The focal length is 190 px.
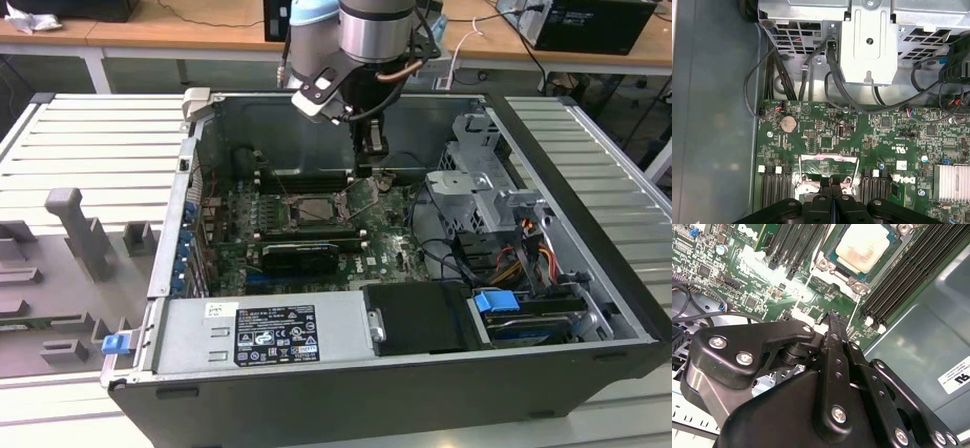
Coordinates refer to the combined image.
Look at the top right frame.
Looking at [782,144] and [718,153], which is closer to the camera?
[718,153]

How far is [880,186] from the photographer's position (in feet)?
0.745

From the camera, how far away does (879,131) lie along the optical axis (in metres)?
0.234

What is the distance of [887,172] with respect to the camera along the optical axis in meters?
0.231

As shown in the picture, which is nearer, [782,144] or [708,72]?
[708,72]

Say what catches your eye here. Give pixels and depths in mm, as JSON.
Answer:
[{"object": "metal drive cage", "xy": [867, 41], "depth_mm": 157}, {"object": "green board", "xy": [816, 135], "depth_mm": 234}]

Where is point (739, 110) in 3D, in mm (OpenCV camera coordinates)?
(-82, -4, 186)

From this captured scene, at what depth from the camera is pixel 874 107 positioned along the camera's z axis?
0.234 m

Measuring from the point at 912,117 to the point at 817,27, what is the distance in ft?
0.519

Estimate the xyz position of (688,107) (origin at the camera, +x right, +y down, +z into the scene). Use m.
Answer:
(-0.075, -0.003, 0.105)

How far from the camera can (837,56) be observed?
169mm

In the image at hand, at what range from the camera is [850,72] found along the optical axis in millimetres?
155

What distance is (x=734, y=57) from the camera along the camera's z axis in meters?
0.170

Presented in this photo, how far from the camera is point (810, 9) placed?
0.523 feet

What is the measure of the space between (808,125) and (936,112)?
164 mm

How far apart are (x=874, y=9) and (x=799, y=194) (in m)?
0.215

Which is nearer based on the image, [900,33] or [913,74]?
[900,33]

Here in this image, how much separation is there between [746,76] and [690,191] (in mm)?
123
